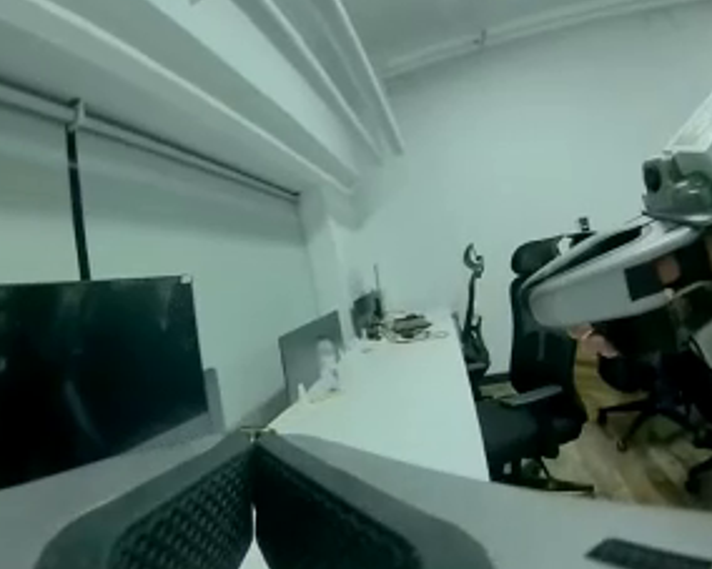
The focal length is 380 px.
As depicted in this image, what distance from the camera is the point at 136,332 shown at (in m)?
0.481

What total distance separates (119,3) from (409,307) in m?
2.959

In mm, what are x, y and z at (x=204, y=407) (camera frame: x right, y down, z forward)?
(-253, 220, 610)

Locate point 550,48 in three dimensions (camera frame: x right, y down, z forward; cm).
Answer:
(182.4, -198.6, 297.8)

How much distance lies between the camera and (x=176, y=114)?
1.091 m

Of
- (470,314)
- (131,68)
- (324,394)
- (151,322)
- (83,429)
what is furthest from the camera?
(470,314)

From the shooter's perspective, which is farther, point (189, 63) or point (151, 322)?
point (189, 63)

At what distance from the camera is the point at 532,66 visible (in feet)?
9.917

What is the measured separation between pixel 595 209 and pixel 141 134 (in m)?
3.282

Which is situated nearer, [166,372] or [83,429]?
[83,429]

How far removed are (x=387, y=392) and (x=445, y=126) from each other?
2632mm

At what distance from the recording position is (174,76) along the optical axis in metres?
1.067

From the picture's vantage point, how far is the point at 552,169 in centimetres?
304.3

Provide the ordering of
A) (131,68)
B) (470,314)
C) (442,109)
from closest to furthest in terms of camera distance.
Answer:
(131,68)
(470,314)
(442,109)

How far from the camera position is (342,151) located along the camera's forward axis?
2.797m

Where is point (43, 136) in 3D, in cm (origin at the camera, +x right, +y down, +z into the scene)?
(-82.2, -39.8, 73.9)

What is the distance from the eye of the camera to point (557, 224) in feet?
10.002

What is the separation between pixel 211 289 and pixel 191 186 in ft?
1.438

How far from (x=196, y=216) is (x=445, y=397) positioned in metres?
1.126

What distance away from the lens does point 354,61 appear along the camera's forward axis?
1.498 meters

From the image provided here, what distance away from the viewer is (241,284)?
5.428ft

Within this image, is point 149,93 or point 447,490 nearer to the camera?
point 447,490

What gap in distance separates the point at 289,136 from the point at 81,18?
1.361 meters
